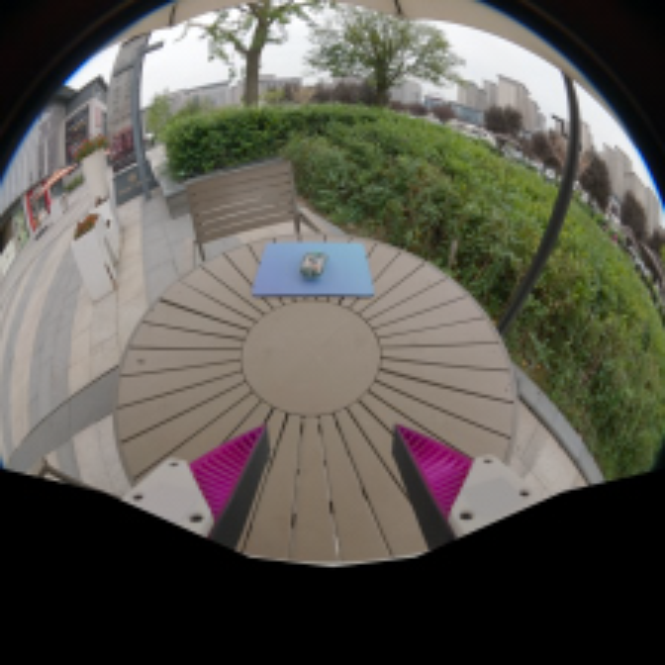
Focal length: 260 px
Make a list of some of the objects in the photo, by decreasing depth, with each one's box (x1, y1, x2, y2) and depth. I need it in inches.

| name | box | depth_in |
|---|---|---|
| brown slatted chair | [184, 157, 318, 261] | 38.5 |
| blue rectangular board | [252, 243, 374, 297] | 23.5 |
| small glass jar | [300, 252, 327, 279] | 22.5 |

